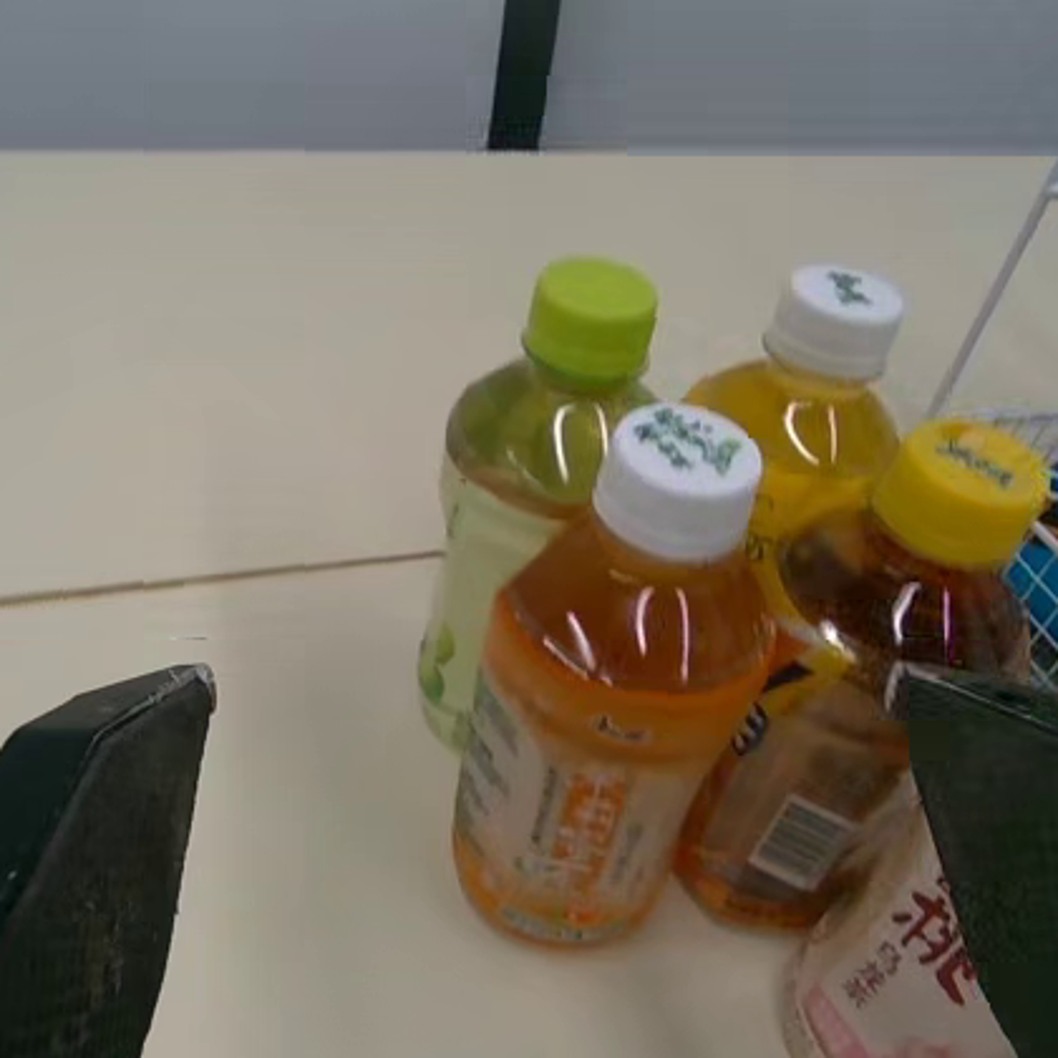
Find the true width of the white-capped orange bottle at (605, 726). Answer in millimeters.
57 millimeters
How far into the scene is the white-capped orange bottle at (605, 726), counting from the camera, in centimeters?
20.4 centimeters
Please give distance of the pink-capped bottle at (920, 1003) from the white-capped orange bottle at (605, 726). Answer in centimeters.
9.1 centimeters
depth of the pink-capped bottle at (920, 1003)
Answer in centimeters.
21.0 centimeters
